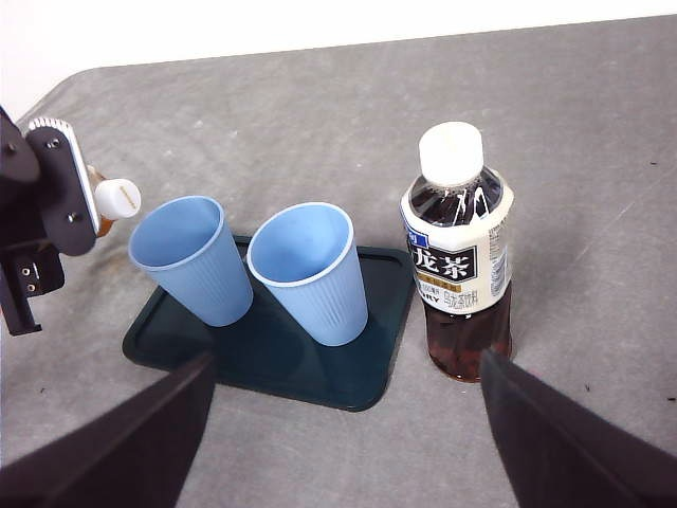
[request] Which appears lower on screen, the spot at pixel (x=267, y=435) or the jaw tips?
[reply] the spot at pixel (x=267, y=435)
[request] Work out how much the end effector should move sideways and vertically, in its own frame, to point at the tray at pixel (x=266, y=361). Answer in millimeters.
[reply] left: 71; down: 166
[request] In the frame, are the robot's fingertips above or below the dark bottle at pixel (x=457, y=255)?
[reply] below
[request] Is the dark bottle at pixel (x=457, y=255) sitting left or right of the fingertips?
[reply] right
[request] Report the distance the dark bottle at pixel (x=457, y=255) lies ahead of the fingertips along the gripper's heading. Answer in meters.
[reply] 0.131
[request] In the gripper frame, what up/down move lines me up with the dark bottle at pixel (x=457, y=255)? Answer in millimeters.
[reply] down: 21
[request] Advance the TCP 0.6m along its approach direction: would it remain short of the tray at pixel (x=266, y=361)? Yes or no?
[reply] no
